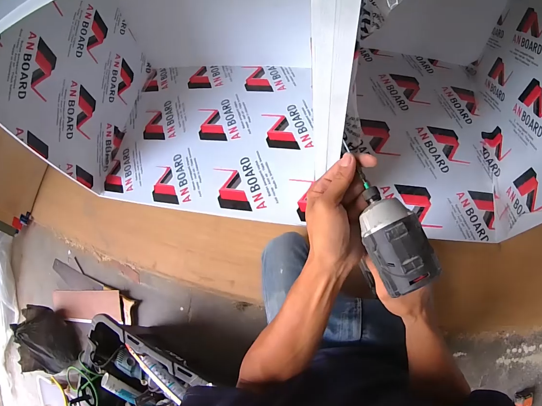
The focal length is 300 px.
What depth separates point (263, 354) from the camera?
1.182ft

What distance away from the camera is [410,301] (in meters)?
0.312

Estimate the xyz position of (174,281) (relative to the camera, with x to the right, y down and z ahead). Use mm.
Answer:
(-321, 249, 917)

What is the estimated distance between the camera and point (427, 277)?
256 millimetres

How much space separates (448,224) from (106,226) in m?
1.110

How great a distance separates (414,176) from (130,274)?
3.224ft

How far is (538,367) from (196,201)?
1256mm

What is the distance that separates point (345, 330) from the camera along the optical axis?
55.7 cm

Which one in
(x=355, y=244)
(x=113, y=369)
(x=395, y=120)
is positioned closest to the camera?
(x=355, y=244)

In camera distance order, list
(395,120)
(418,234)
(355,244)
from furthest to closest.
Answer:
(395,120) → (355,244) → (418,234)

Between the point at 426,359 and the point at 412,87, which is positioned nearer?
the point at 426,359

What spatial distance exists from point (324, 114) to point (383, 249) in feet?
0.527

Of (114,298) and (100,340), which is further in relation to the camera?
(114,298)

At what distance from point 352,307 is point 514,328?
2.094ft

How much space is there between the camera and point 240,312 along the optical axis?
85.9cm

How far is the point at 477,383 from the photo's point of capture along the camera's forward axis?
64.5 centimetres

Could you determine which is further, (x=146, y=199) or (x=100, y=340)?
(x=146, y=199)

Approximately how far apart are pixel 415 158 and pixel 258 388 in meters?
0.739

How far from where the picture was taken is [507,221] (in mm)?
617

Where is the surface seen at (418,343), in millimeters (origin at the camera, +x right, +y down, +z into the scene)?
(186, 191, 332)

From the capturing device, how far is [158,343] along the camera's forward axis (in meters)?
0.839

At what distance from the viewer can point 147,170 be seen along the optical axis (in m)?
0.930

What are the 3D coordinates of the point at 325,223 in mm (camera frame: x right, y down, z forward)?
(56, 22, 308)
